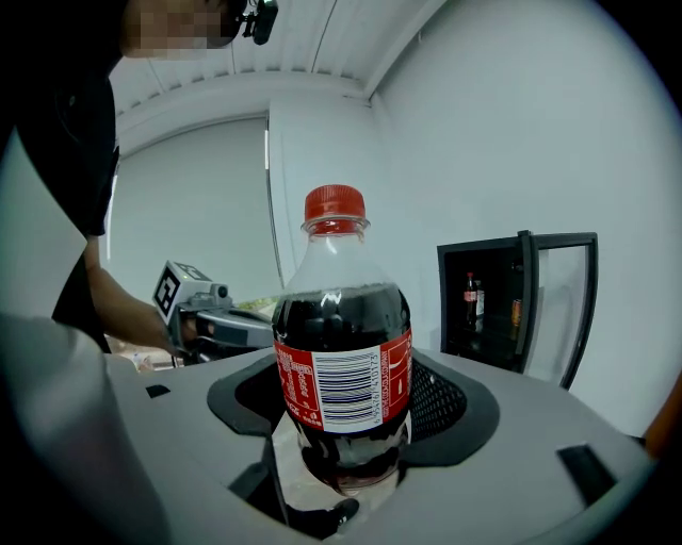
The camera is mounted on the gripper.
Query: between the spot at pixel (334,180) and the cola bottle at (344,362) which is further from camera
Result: The spot at pixel (334,180)
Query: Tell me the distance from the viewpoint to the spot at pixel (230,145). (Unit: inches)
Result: Approximately 37 inches
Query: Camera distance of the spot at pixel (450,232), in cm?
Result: Approximately 92 centimeters
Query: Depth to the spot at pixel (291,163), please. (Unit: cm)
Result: Approximately 100 centimeters
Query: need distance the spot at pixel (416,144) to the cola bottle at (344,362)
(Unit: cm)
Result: Approximately 145 centimeters
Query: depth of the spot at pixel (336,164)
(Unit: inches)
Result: Approximately 43 inches
